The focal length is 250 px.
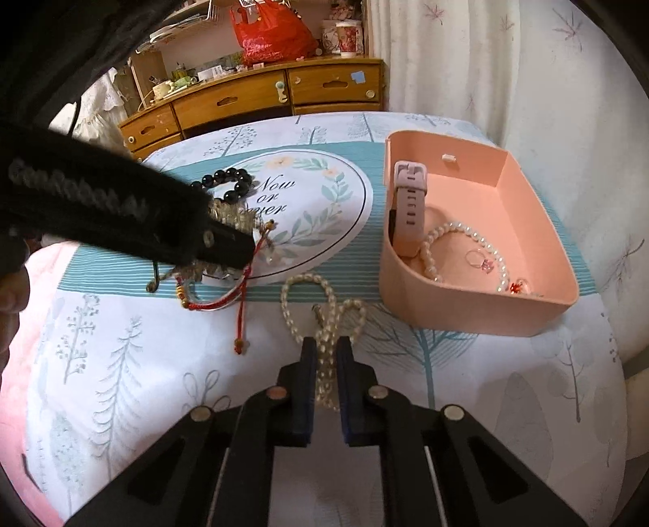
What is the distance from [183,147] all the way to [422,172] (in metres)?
0.44

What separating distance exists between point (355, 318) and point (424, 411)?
0.08 m

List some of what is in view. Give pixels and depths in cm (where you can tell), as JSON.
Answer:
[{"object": "pale pink watch", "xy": [409, 198], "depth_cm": 13.0}, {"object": "pink stone", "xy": [486, 264], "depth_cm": 16.0}, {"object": "pearl bracelet", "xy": [430, 243]}, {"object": "tablecloth", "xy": [486, 385], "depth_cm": 11.3}, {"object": "small red charm", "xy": [517, 287], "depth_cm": 14.0}, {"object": "open peach box", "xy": [466, 311], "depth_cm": 11.5}]

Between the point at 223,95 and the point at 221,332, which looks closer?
the point at 221,332

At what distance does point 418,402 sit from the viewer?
0.12 m

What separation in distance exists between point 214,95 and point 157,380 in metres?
1.02

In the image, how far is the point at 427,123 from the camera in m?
0.33

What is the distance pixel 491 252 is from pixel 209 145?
0.43 metres

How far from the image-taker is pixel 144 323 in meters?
0.16

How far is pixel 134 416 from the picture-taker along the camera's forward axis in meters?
0.11

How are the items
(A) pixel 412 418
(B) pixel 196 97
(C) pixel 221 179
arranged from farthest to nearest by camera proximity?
(B) pixel 196 97 > (C) pixel 221 179 > (A) pixel 412 418

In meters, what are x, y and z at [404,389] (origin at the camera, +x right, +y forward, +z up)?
(0.042, 0.120, -0.060)

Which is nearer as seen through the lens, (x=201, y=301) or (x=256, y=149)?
(x=201, y=301)

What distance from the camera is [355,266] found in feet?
0.56

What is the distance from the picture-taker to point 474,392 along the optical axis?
0.11m

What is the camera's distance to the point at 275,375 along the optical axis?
0.429 ft

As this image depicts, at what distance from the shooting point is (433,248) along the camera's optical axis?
0.17 m

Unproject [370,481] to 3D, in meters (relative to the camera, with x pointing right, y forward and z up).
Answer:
(0.022, 0.093, -0.102)
